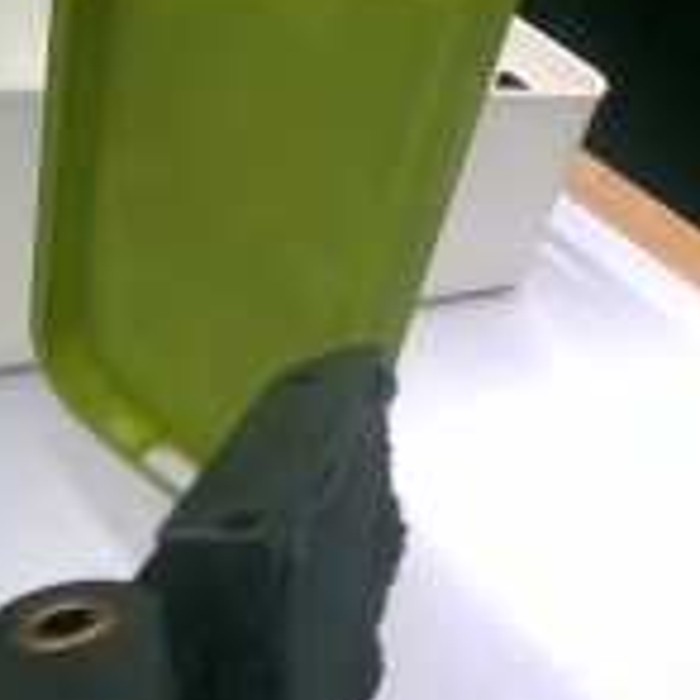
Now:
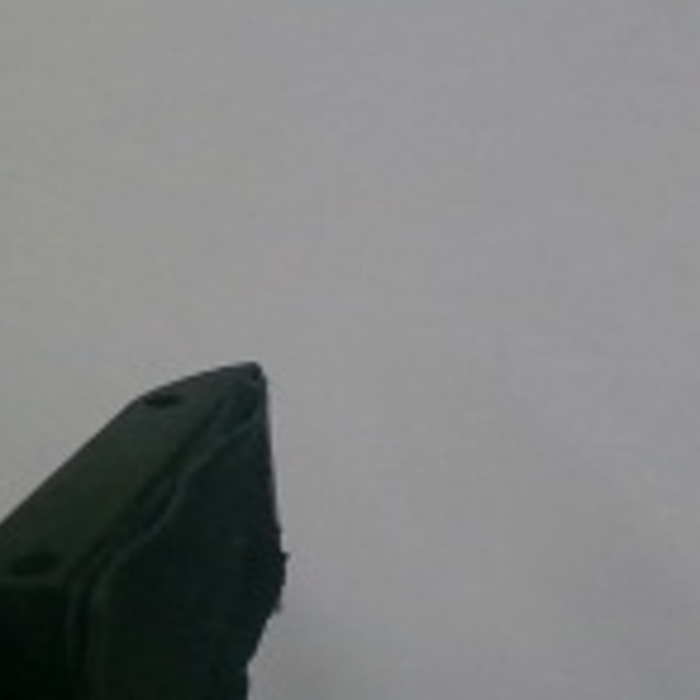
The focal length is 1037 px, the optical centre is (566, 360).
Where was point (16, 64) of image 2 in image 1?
out of view
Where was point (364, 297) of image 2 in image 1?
out of view
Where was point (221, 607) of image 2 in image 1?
on the gripper
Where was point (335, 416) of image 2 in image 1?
out of view
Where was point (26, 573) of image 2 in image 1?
on the gripper
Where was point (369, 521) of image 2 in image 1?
out of view
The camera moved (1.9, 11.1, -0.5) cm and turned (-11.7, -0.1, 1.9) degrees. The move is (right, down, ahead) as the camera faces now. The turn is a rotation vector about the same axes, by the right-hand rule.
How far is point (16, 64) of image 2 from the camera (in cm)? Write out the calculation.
In image 1: out of view, so can't triangulate
Estimated depth: about 23.0 cm
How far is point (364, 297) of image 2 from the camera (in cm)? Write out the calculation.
In image 1: out of view, so can't triangulate
Estimated depth: about 21.2 cm
